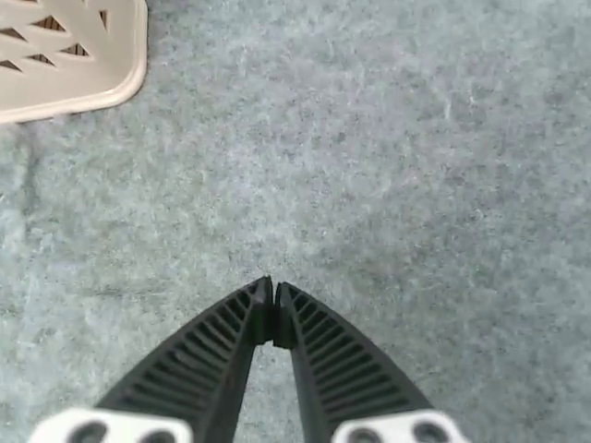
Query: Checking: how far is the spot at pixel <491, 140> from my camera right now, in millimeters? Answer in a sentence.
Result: The distance from the camera to the spot at pixel <491, 140> is 166mm.
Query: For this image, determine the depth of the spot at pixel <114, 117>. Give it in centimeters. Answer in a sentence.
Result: The spot at pixel <114, 117> appears at a camera distance of 19.9cm.
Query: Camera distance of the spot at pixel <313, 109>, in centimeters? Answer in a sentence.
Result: The camera is separated from the spot at pixel <313, 109> by 18.4cm.
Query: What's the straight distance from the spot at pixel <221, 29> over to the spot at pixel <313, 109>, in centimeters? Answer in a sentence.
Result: The direct distance between the spot at pixel <221, 29> and the spot at pixel <313, 109> works out to 6.2cm.
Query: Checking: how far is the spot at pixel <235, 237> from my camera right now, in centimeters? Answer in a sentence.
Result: The camera is separated from the spot at pixel <235, 237> by 17.7cm.
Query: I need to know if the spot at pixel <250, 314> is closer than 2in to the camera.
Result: no
